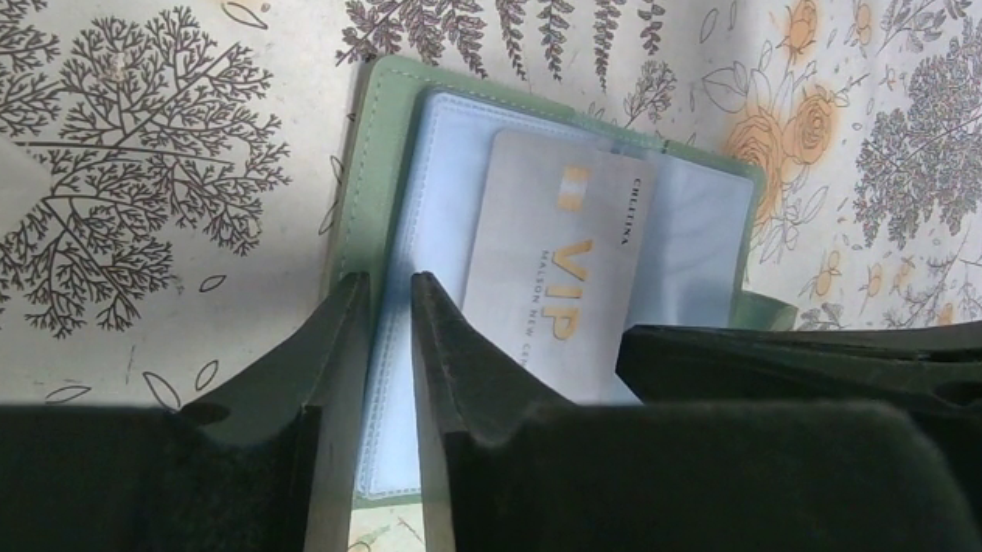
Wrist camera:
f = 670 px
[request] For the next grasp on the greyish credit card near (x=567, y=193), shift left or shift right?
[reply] right
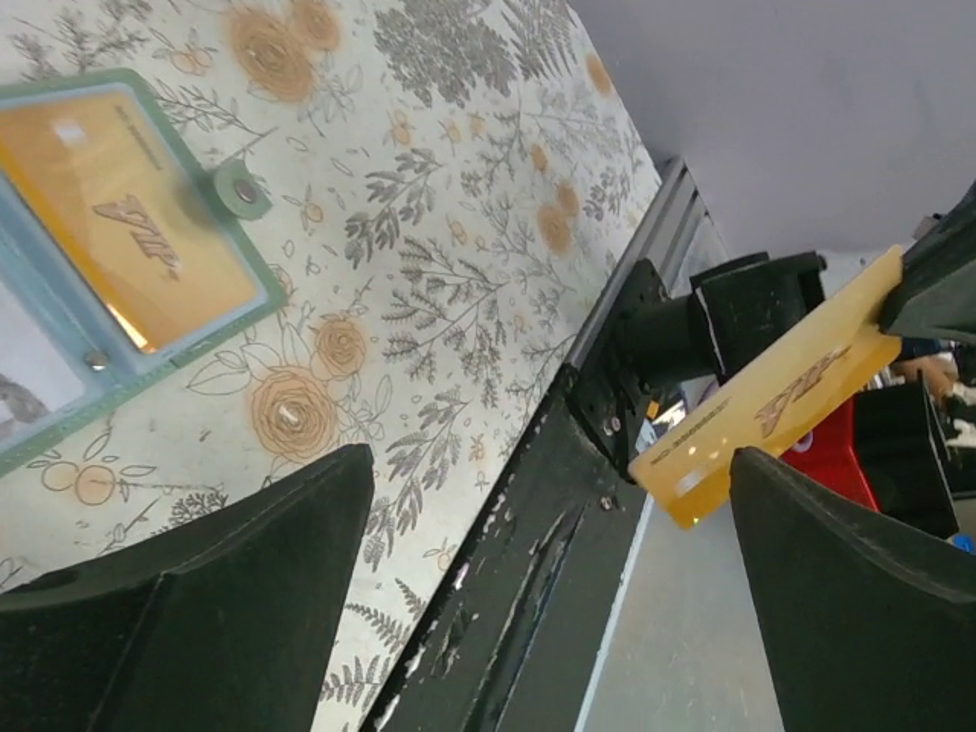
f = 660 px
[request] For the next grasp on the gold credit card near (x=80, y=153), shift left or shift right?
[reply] left
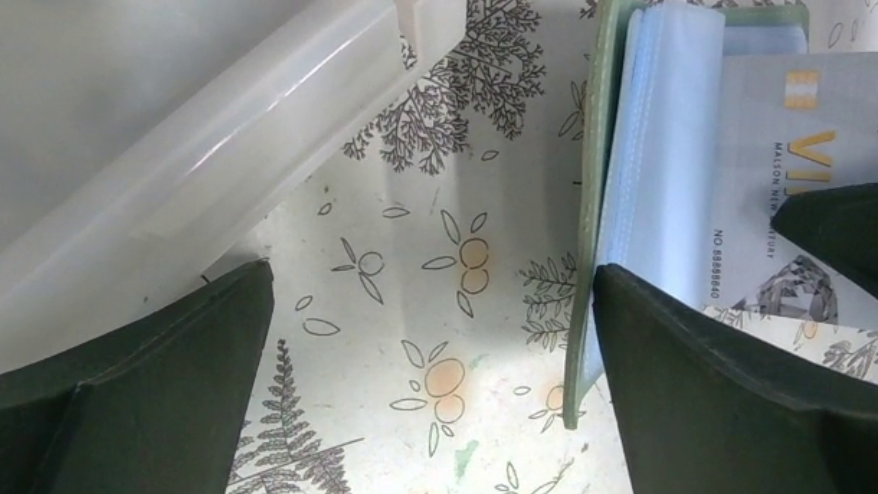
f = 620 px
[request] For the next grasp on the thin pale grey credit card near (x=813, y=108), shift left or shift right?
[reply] right
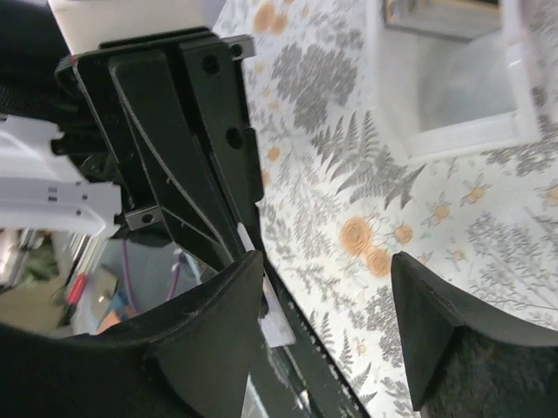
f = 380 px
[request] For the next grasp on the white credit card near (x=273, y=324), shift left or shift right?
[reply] left
